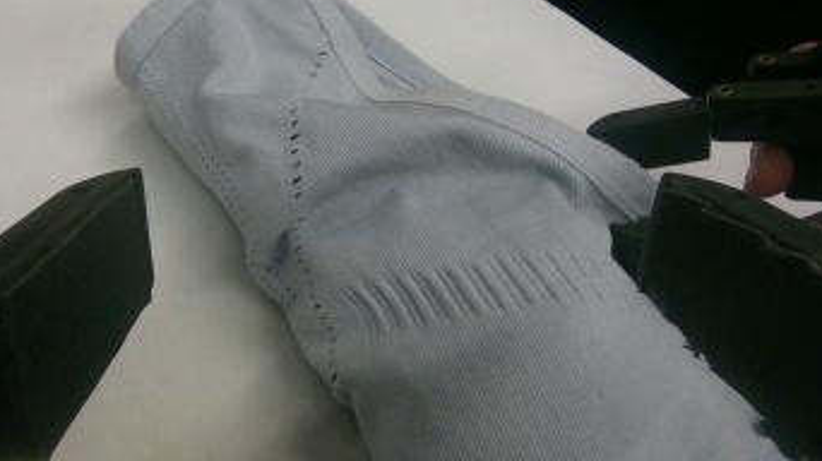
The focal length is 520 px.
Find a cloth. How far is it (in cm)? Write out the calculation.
Position in the image: (412, 234)
Edges: (298, 342), (598, 142)
Size in the image = √((598 - 298)² + (342 - 142)²) = 361 px
Real size ≈ 11.2 cm
Depth = focal length × real size / size in the image = 520 × 11.2 / 361 = 16.1 cm
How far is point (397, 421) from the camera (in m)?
0.13
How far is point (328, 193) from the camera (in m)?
0.16
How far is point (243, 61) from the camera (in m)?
0.18
